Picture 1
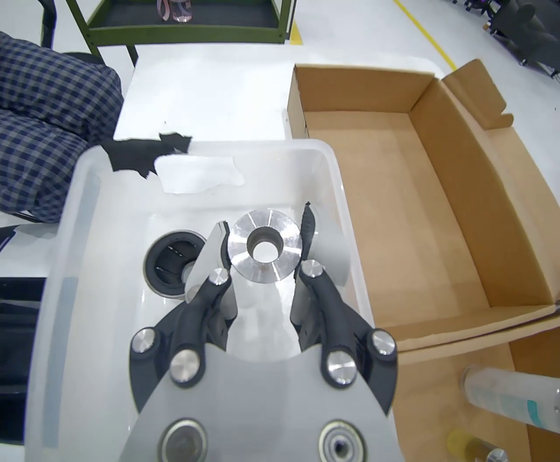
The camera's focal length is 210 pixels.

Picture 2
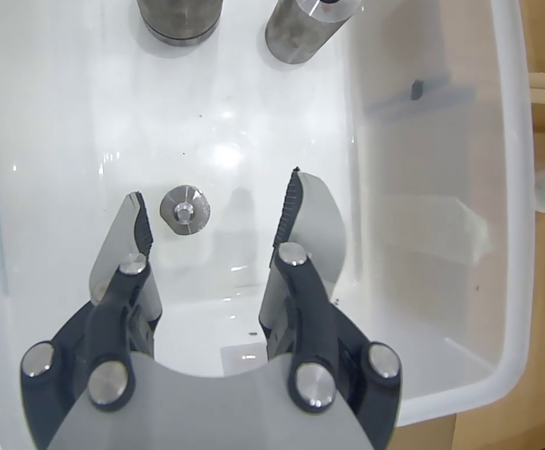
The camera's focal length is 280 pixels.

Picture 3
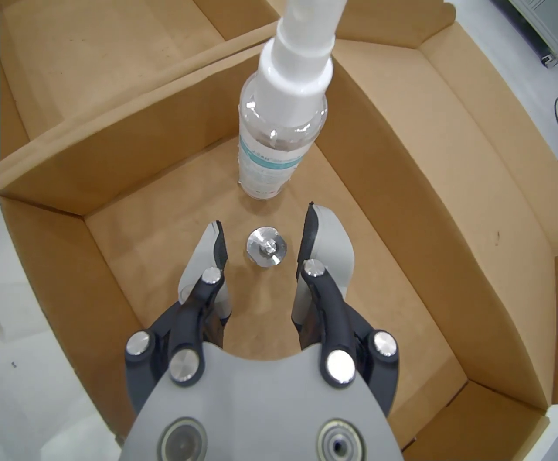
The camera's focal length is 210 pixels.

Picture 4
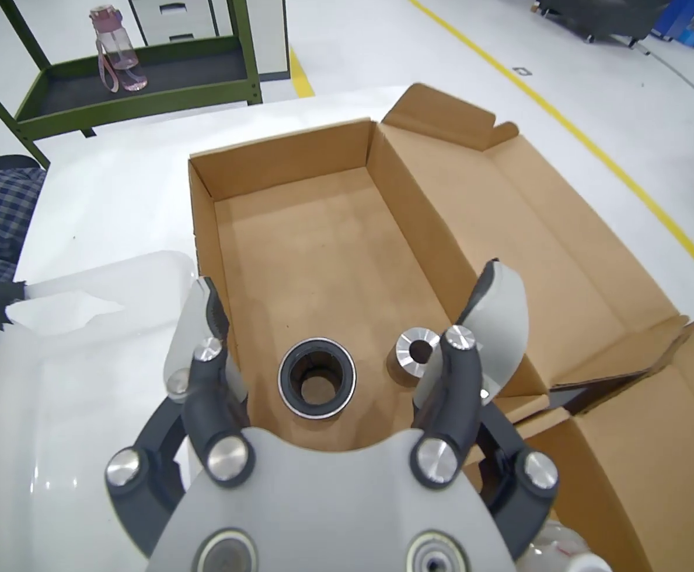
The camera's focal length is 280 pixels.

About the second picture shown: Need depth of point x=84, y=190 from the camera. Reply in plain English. The estimated depth of point x=84, y=190 from the camera is 15.5 cm.
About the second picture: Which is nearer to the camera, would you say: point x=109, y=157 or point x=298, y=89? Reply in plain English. Looking at point x=109, y=157 and point x=298, y=89, what sits nearer the lens is point x=109, y=157.
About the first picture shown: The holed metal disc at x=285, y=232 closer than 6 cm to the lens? Nope.
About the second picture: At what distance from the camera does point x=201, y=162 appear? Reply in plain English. The camera is separated from point x=201, y=162 by 17.4 cm.
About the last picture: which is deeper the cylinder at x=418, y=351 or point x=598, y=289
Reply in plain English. Measured from the camera, the farther of the cylinder at x=418, y=351 and point x=598, y=289 is point x=598, y=289.
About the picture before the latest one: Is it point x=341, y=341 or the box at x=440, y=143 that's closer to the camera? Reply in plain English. Between point x=341, y=341 and the box at x=440, y=143, the lens is nearest to point x=341, y=341.
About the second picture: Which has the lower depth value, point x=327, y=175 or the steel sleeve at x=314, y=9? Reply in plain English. When point x=327, y=175 and the steel sleeve at x=314, y=9 are compared by distance to the camera, the closer is the steel sleeve at x=314, y=9.
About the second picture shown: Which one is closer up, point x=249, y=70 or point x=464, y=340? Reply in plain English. Of point x=249, y=70 and point x=464, y=340, the lower depth value goes to point x=464, y=340.
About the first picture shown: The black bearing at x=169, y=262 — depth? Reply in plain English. The camera is separated from the black bearing at x=169, y=262 by 18.0 cm.
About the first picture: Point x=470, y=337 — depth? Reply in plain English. The camera's distance to point x=470, y=337 comes out to 14.9 cm.
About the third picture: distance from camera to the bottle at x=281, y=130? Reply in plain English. The camera is separated from the bottle at x=281, y=130 by 8.8 cm.
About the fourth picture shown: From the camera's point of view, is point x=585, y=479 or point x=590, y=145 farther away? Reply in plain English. Ranking point x=590, y=145 and point x=585, y=479 by depth, the farther comes out as point x=590, y=145.
